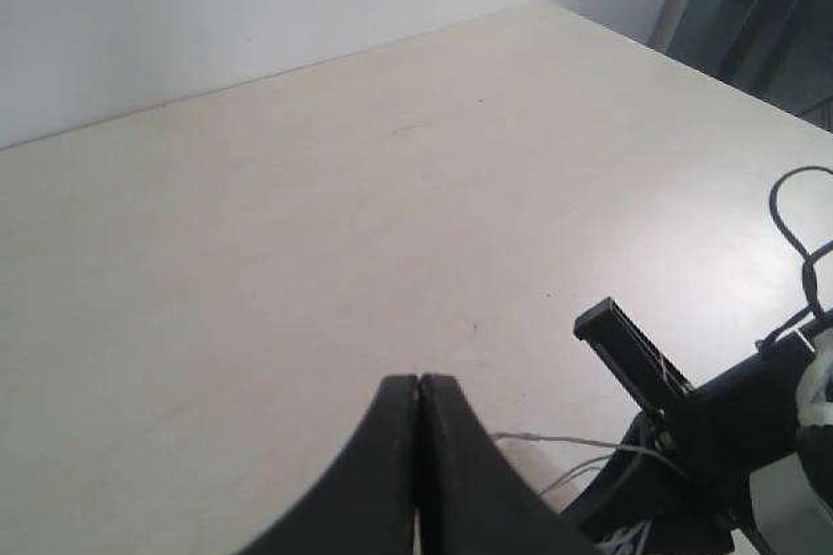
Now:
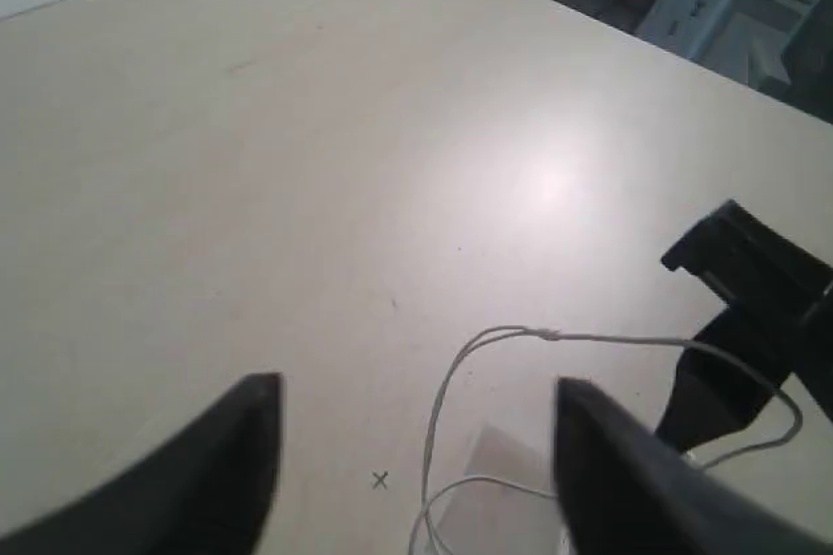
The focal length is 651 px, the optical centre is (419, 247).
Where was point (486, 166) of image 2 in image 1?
[601, 230]
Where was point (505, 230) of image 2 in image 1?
[600, 286]
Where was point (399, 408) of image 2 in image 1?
hidden
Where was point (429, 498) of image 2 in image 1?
hidden
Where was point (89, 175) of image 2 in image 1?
[276, 198]
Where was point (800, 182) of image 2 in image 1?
out of view
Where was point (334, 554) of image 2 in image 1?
hidden
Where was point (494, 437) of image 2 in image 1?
[528, 447]
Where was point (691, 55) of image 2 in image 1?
out of view
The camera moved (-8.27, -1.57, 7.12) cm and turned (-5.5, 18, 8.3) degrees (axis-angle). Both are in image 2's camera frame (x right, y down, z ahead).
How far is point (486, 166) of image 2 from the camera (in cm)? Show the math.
Match in image 1: (601, 230)
Lens distortion: small
Without the rotation = (601, 230) rotated by (5.5, -18, -8.3) degrees = (384, 158)
Parallax in x = 384 − 486 = -102 px
Pixels from centre = 384 − 419 = -35 px
Depth = (focal length × move right − pixels from centre × move ahead) / parallax = (651 × (-8.27) − (-35) × 7.12) / (-102) = (-5383.77 − (-249.2)) / (-102) = -5134.57 / (-102) = 50.3 cm
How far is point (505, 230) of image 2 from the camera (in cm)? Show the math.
Match in image 1: (600, 286)
Lens distortion: small
Without the rotation = (600, 286) rotated by (5.5, -18, -8.3) degrees = (391, 212)
Parallax in x = 391 − 505 = -114 px
Pixels from centre = 391 − 419 = -28 px
Depth = (focal length × move right − pixels from centre × move ahead) / parallax = (651 × (-8.27) − (-28) × 7.12) / (-114) = (-5383.77 − (-199.36)) / (-114) = -5184.41 / (-114) = 45.5 cm
